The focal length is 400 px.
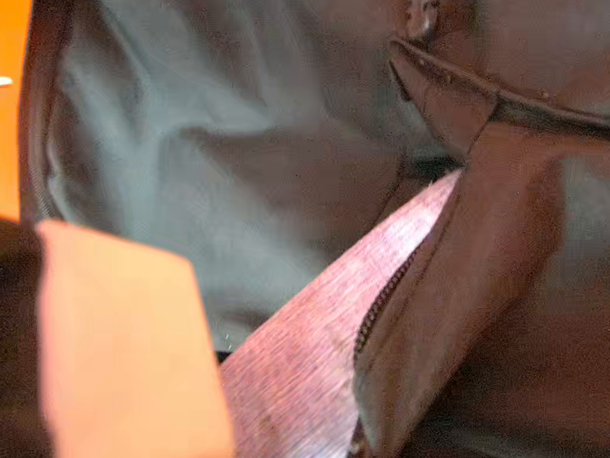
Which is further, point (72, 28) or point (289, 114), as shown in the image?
point (72, 28)

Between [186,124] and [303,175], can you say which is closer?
[303,175]

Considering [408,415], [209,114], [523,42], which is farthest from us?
[209,114]

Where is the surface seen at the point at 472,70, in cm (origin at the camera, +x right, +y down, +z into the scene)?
(5.5, -4.9, 12.1)

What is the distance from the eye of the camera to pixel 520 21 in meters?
0.109

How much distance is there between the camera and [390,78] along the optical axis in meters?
0.143

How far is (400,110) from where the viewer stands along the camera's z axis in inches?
5.65

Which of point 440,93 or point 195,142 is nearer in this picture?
point 440,93

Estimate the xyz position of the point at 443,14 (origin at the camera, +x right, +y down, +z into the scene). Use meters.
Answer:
(0.048, -0.070, 0.127)

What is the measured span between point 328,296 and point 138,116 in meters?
0.149

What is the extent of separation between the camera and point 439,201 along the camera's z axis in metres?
0.111

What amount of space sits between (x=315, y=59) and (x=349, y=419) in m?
0.127

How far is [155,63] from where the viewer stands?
0.209 meters

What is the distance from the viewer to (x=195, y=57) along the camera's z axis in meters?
0.197

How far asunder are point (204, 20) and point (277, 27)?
0.040m

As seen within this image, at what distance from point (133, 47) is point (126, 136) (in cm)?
4.1

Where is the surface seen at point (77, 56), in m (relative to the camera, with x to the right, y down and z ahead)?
(-0.114, -0.085, 0.229)

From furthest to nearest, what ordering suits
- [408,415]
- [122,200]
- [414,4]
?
[122,200] > [414,4] > [408,415]

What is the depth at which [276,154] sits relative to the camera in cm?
17.6

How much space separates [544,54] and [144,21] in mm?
188

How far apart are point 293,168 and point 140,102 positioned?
94mm

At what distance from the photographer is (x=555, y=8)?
0.101 metres

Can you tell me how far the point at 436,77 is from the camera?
12.6 cm
